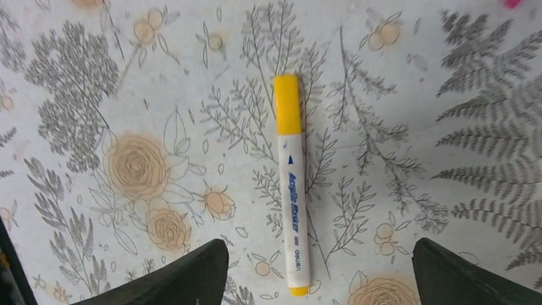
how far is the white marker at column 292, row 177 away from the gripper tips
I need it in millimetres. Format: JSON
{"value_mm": 63}
